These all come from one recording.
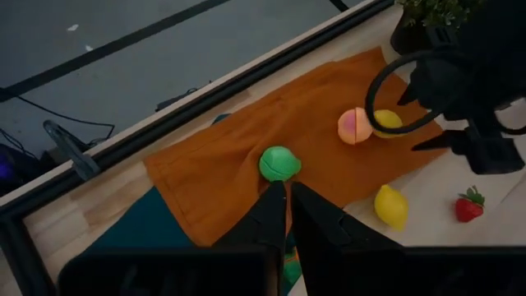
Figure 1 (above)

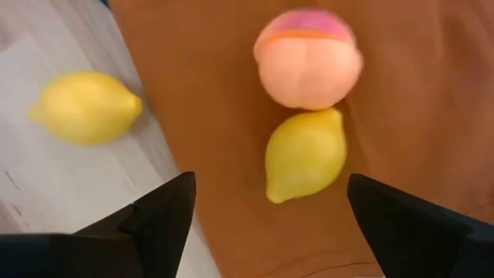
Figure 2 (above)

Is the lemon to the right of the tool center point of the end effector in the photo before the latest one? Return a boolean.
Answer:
True
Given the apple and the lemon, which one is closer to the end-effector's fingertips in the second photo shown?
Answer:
lemon
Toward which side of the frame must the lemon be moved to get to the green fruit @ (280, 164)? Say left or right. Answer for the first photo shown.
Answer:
left
